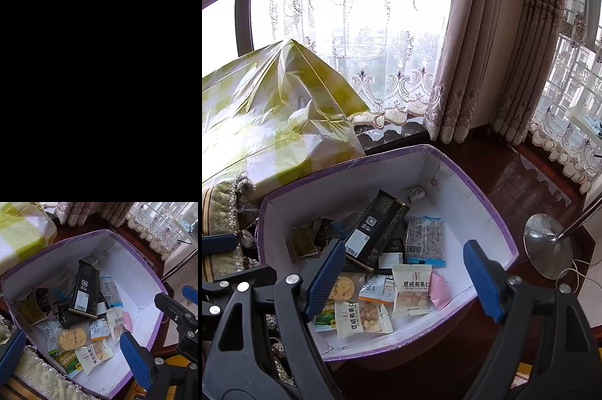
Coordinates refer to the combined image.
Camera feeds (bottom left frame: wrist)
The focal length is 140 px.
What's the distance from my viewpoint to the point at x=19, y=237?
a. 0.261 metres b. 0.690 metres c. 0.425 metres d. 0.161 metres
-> d. 0.161 metres
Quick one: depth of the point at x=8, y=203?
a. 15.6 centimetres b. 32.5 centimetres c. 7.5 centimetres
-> a. 15.6 centimetres
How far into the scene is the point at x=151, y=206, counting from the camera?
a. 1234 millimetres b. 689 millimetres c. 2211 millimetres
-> a. 1234 millimetres
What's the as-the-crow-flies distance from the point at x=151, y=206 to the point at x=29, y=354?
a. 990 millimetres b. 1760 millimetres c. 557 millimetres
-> b. 1760 millimetres
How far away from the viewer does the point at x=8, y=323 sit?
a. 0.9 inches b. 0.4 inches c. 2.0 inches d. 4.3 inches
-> d. 4.3 inches
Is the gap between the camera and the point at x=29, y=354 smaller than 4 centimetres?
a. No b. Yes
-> a. No
